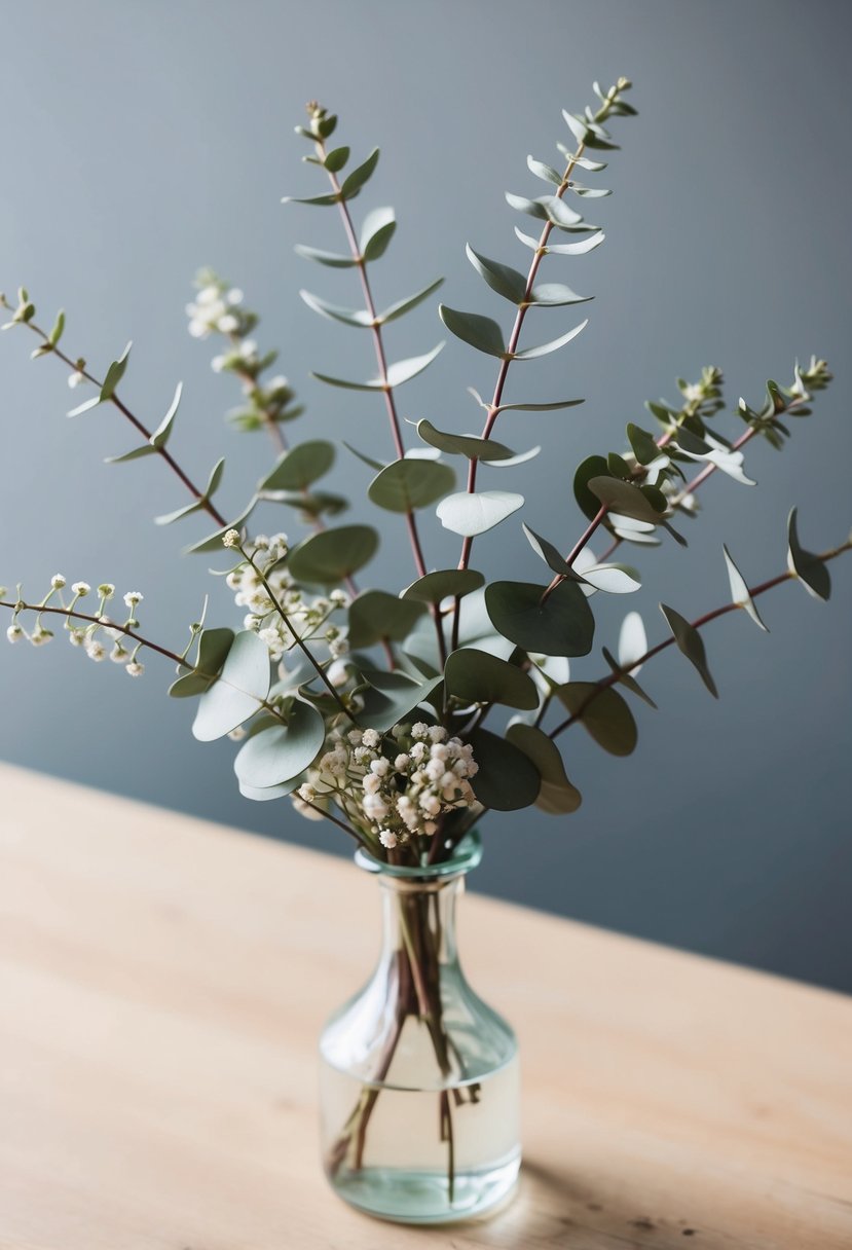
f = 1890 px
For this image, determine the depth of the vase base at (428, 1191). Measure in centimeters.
approx. 77 centimeters
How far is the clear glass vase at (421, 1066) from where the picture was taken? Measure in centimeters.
approx. 75 centimeters
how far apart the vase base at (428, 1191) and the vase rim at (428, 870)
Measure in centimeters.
approx. 14 centimeters
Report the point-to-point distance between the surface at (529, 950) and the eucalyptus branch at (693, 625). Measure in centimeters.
approx. 37 centimeters
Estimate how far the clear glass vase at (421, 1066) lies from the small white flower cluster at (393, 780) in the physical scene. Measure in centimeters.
approx. 14 centimeters
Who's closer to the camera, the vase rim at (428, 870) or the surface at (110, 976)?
the vase rim at (428, 870)
